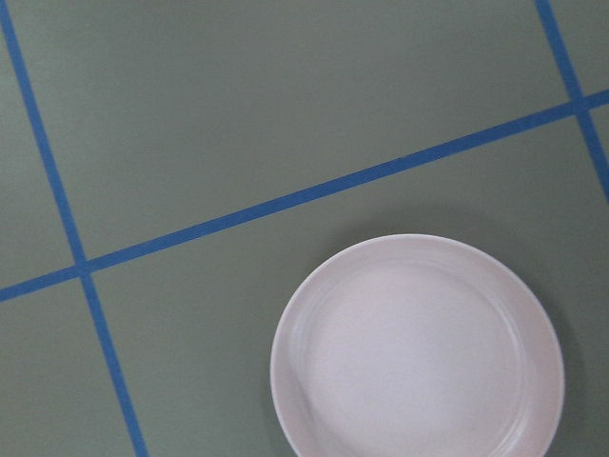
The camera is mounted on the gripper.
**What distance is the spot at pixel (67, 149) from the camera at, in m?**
It's roughly 0.358 metres from the lens.

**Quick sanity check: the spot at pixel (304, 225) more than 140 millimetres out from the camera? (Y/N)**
Y

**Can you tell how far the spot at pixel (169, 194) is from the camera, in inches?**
13.8 inches from the camera.

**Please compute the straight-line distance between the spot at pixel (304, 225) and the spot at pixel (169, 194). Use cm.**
11.0 centimetres

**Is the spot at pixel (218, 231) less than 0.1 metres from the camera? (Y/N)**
N

